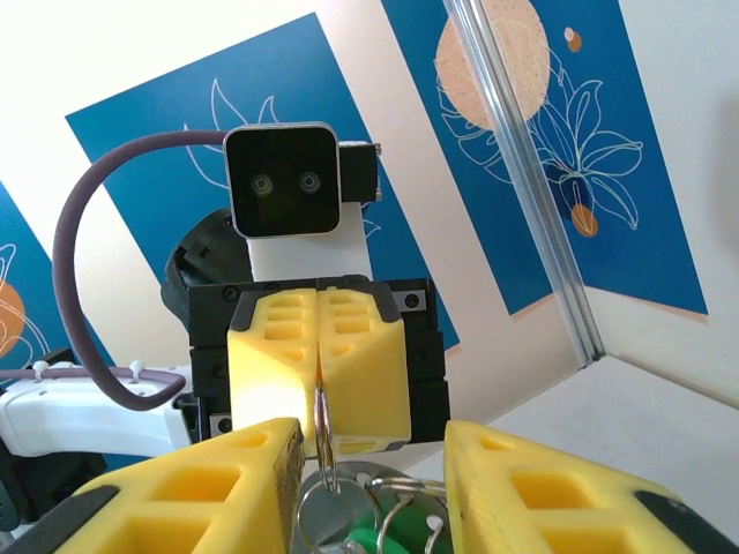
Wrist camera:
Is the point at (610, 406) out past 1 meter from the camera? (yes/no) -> no
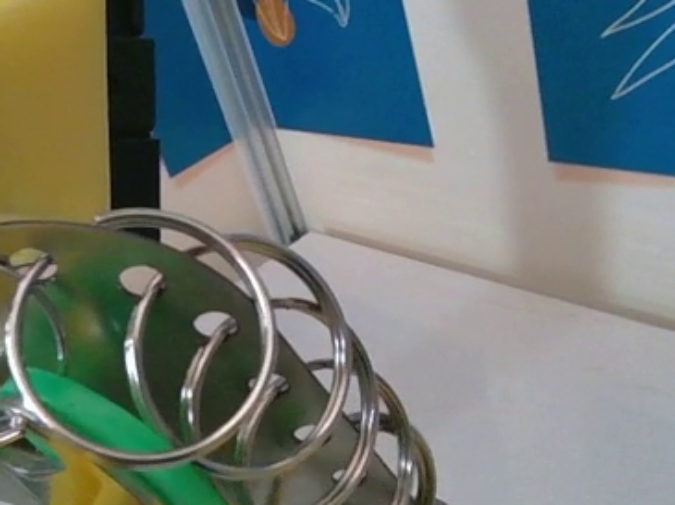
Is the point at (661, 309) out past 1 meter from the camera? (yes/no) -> no
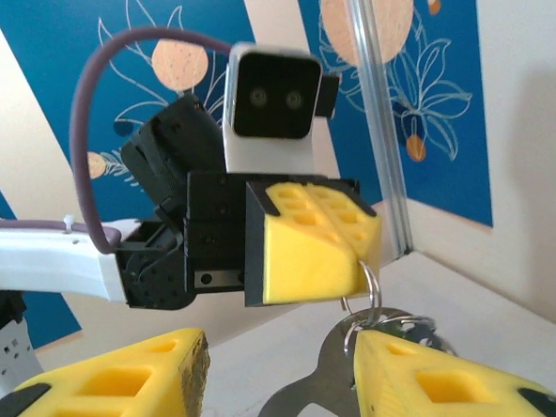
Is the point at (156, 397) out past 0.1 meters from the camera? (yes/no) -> no
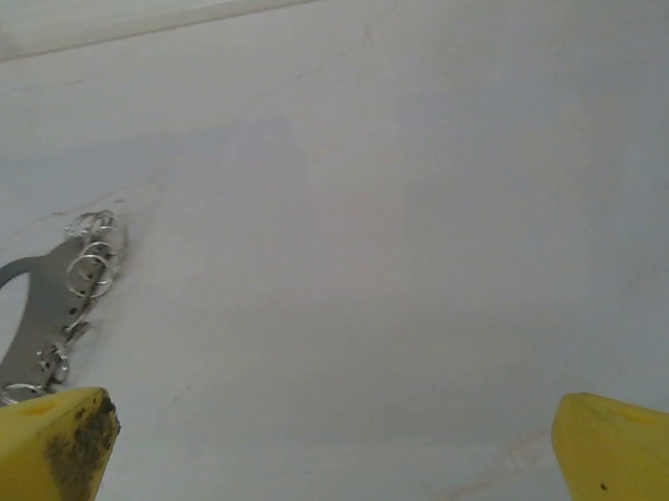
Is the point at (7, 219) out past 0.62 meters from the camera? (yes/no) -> no
